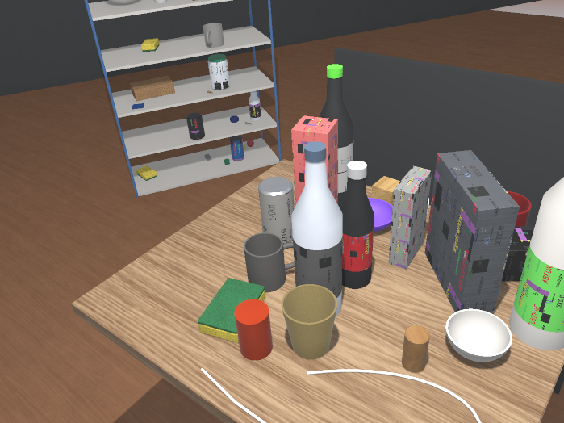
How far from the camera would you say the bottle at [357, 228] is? 0.821 meters
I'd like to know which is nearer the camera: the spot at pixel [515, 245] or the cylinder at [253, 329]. The cylinder at [253, 329]
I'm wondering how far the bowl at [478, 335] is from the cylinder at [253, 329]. 0.348 meters
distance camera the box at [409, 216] 0.864 meters
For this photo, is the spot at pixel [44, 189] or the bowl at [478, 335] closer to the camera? The bowl at [478, 335]
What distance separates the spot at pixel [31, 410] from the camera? 1.499 meters
